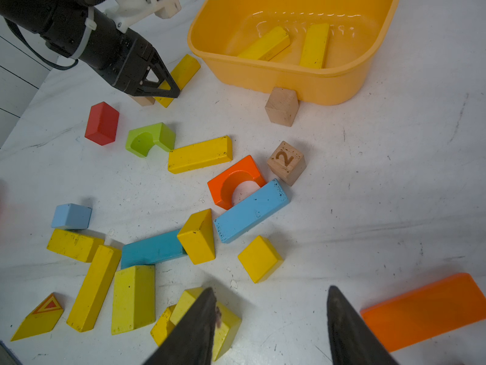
Q1. The yellow block at (90, 299) would end up on which side, left or right, if the picture were turned through 180°?
[A] right
[B] left
A1. A

Q2. If I tell a helper to swap the yellow cube at (260, 259) with the yellow block at (90, 299), in which direction would they carry the yellow cube at (260, 259) across the image, right or left?
[A] left
[B] right
A2. A

